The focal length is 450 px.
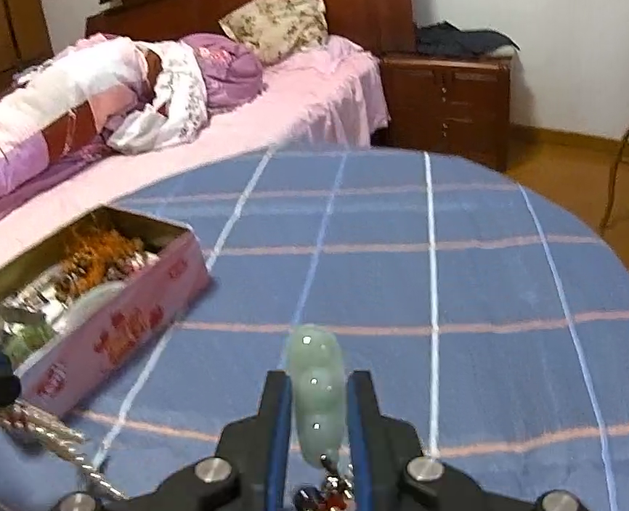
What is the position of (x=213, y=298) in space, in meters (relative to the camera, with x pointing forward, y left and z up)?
(0.331, 0.076, -0.032)

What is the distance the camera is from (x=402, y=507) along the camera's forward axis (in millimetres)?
70

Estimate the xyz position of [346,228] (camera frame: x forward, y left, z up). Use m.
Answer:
(0.378, -0.027, 0.023)

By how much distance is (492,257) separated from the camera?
318 mm

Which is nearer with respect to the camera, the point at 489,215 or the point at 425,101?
the point at 489,215

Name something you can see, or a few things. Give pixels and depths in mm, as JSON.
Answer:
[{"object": "pink bed", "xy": [108, 140], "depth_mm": 1093}, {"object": "pale green jade pendant", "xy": [317, 394], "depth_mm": 114}, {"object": "pink tin", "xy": [123, 329], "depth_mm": 278}]

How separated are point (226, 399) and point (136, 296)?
0.316 ft

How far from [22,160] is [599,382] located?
116.6 cm

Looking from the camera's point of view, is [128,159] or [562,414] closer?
[562,414]

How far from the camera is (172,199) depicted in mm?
465

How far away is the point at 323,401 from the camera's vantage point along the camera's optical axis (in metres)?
0.114

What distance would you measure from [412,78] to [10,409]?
1763mm

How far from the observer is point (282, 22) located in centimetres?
166.6

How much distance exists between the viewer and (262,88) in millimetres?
1432

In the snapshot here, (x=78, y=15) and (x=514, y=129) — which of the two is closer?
(x=514, y=129)

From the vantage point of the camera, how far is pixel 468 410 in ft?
0.714

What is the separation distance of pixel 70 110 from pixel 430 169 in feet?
3.123

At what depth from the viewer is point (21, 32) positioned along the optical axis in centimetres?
243.1
